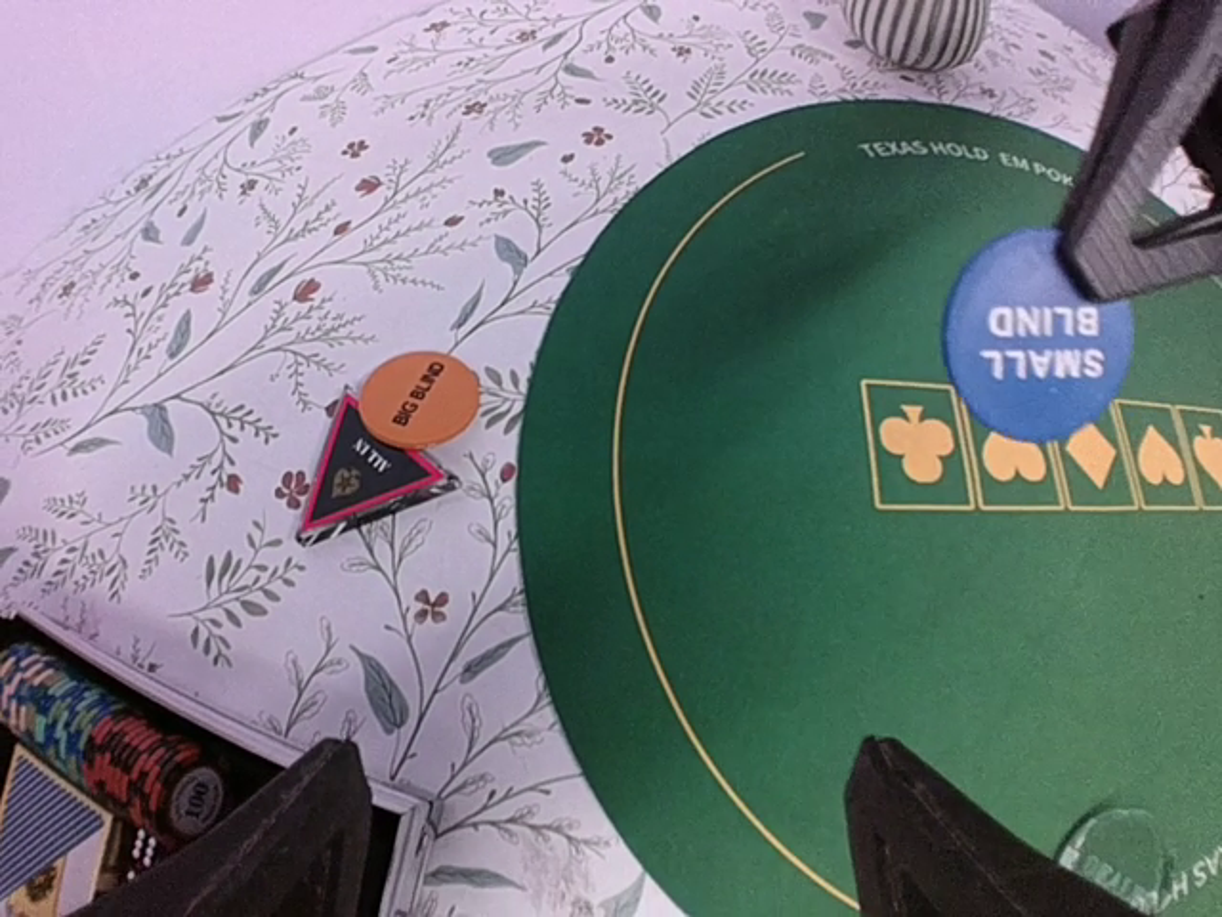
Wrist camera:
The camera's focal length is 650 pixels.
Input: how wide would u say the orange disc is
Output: 4.8 centimetres
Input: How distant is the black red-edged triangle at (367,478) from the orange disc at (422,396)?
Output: 3.9 centimetres
